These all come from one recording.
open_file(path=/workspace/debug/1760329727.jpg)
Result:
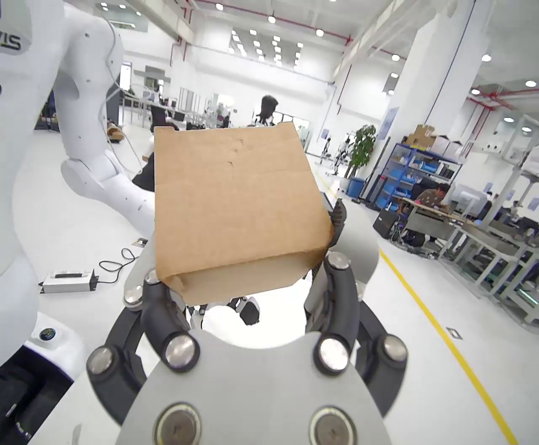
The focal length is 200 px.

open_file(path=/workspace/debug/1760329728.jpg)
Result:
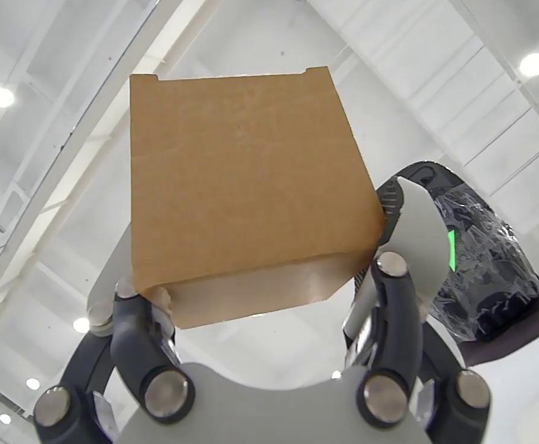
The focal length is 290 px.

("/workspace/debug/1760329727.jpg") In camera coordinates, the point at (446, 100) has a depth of 4.1 m.
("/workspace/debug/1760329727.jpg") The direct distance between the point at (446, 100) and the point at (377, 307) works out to 5.3 m.
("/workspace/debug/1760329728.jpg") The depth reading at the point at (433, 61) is 3.1 m.
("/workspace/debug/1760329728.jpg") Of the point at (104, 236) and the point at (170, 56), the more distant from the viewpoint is the point at (104, 236).
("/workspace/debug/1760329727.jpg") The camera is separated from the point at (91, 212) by 1.9 m.
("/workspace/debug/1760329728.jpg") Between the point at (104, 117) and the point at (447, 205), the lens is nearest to the point at (447, 205).
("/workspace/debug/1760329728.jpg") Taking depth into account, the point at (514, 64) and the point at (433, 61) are 1.0 m apart.
